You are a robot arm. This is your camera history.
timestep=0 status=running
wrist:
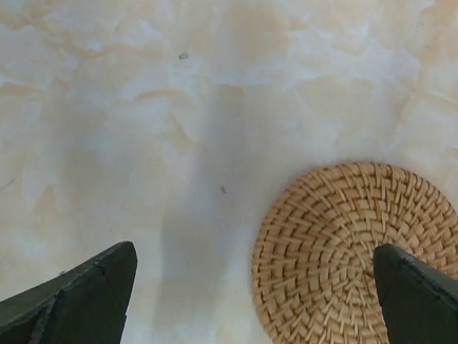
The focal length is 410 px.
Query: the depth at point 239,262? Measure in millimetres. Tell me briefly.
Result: Point 239,262 has a depth from the camera of 177 mm.
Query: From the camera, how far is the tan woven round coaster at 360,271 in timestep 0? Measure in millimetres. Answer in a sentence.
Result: The camera is separated from the tan woven round coaster at 360,271 in timestep 0 by 174 mm.
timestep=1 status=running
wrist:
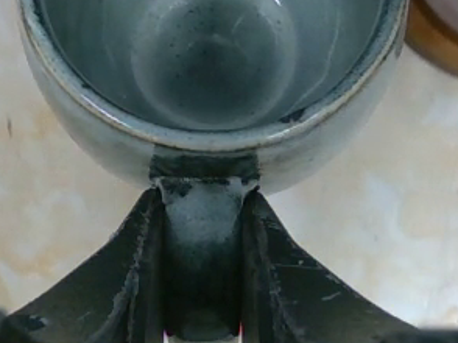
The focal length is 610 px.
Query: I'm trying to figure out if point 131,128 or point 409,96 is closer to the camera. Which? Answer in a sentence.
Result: Of the two, point 131,128 and point 409,96, the one nearest the camera is point 131,128.
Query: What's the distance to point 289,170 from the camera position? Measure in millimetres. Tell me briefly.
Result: Point 289,170 is at a depth of 139 mm.
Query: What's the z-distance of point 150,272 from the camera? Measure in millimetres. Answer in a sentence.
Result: The estimated depth of point 150,272 from the camera is 96 mm.
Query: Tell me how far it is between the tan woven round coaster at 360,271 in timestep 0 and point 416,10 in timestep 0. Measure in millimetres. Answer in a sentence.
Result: A straight line from the tan woven round coaster at 360,271 in timestep 0 to point 416,10 in timestep 0 would be 117 mm long.
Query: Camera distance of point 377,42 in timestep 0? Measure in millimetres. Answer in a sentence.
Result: The photo places point 377,42 in timestep 0 at a depth of 181 mm.
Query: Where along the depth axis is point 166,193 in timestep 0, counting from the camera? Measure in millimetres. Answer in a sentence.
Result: Measured from the camera, point 166,193 in timestep 0 is 176 mm away.
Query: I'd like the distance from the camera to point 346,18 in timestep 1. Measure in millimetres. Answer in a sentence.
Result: Measured from the camera, point 346,18 in timestep 1 is 151 mm away.
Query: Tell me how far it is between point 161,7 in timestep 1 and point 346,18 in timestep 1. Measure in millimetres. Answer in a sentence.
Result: Between point 161,7 in timestep 1 and point 346,18 in timestep 1, the distance is 53 mm.
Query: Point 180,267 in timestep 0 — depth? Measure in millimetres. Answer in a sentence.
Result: Along the camera's viewing axis, point 180,267 in timestep 0 is 176 mm out.
